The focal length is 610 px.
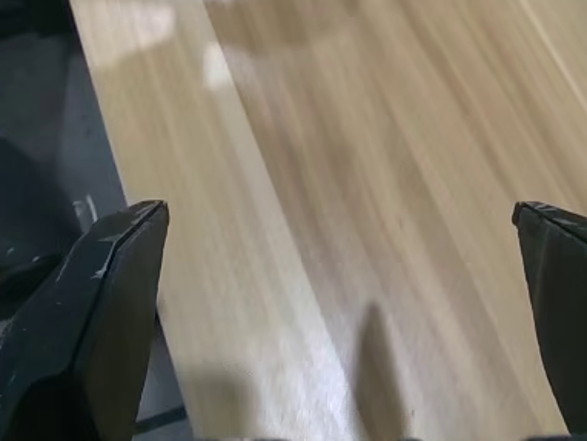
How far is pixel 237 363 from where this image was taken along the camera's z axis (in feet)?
0.68

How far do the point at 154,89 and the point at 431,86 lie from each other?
0.368 ft

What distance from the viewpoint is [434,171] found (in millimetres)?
235

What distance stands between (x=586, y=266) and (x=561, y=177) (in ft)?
0.51

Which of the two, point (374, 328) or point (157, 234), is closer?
point (157, 234)

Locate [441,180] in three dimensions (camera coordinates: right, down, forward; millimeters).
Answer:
(57, -16, 234)

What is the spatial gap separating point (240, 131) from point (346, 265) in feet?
0.22

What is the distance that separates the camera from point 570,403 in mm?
102

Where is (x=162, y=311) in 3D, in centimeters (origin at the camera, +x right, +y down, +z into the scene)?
(-4.5, 3.1, 21.1)

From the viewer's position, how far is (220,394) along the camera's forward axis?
20.3cm

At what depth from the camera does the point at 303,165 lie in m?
0.23

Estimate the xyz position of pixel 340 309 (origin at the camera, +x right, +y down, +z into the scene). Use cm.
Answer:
(1.7, 3.1, 21.4)

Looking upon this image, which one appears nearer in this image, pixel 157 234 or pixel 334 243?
pixel 157 234

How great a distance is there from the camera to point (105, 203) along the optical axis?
2.726 feet

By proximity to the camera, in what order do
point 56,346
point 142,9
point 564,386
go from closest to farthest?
point 56,346 < point 564,386 < point 142,9

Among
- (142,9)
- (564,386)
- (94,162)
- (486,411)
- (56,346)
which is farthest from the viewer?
(94,162)

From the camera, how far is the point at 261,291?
0.21 m

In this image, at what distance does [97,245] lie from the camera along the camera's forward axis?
0.338ft

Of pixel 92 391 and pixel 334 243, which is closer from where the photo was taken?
pixel 92 391

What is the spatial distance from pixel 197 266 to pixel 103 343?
4.96 inches

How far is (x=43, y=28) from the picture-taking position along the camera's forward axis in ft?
2.99

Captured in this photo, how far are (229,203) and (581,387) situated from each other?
149mm
